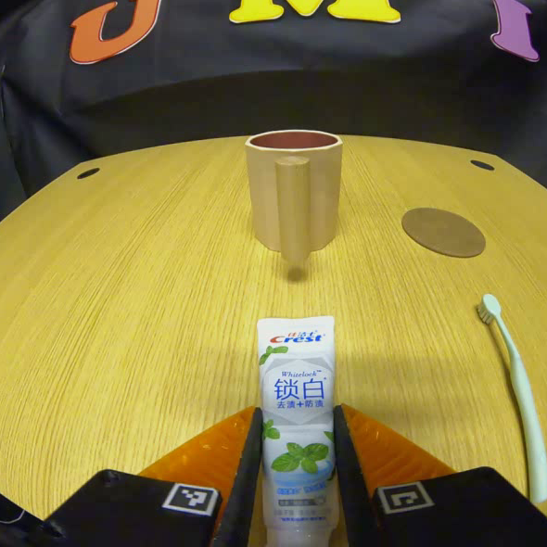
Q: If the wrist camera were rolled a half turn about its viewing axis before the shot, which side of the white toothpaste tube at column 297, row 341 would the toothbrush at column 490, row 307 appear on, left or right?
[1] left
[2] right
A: 1
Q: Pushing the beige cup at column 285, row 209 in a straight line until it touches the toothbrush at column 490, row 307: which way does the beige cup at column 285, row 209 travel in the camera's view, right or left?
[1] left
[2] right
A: 2
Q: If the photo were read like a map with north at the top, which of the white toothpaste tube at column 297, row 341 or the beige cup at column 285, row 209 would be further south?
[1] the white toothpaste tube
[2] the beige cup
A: 1
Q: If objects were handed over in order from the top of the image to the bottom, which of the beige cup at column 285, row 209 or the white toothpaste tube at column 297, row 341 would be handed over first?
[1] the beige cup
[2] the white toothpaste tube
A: 1
